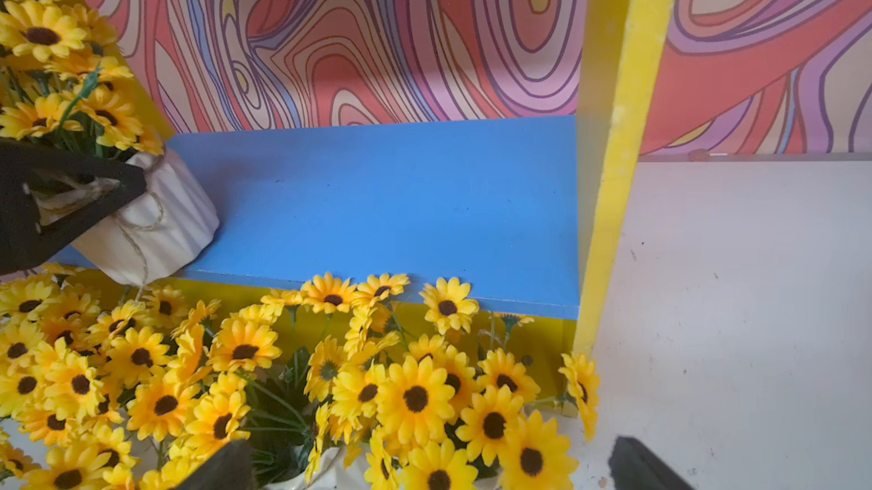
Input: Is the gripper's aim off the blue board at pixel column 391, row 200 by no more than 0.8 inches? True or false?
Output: false
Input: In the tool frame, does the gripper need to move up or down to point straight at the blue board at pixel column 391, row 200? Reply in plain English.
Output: Move down.
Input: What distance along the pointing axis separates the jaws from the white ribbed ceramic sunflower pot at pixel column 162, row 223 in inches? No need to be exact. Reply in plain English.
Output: That'd be 8 inches.
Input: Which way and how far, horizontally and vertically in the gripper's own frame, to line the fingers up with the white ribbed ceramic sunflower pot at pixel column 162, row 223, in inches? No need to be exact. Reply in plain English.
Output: Shift 8 inches left and 1 inch down.
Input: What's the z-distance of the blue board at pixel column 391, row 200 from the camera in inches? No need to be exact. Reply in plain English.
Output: Its depth is about 13 inches.
